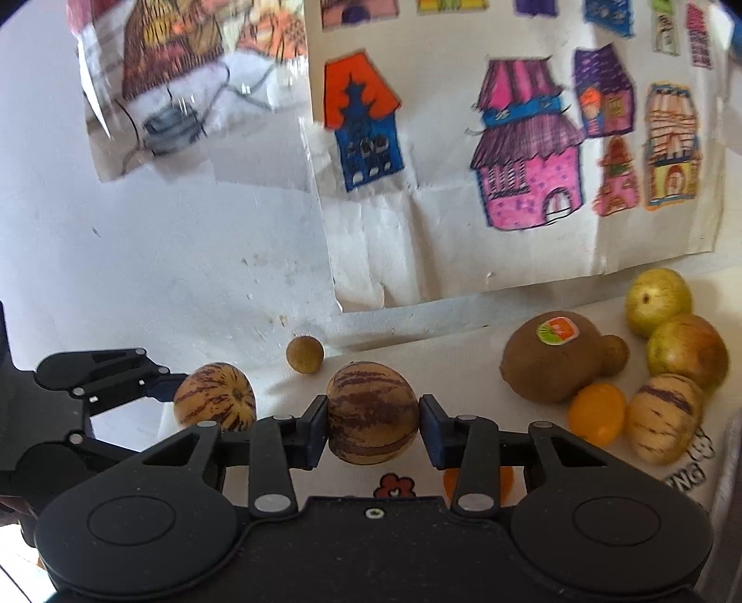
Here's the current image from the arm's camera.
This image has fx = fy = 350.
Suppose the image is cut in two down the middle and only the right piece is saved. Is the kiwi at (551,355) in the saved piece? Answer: yes
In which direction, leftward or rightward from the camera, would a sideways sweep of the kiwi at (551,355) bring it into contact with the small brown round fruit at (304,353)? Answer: leftward
